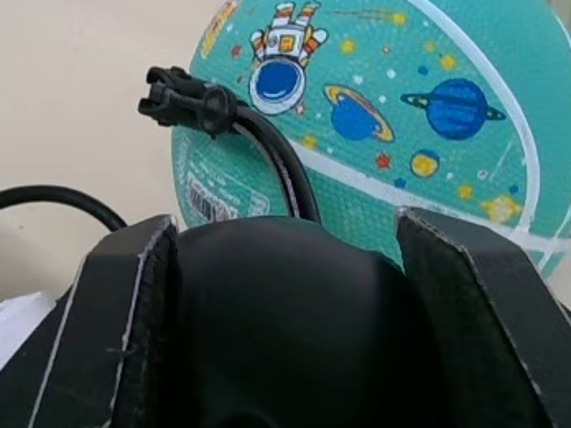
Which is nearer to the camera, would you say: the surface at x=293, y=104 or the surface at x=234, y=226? surface at x=234, y=226
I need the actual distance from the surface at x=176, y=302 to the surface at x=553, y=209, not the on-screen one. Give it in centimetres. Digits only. 18.5
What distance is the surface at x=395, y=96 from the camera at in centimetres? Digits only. 21.2
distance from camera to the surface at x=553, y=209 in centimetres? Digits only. 23.3
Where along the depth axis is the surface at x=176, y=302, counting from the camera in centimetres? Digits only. 8.2
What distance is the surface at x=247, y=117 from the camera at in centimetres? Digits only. 19.5
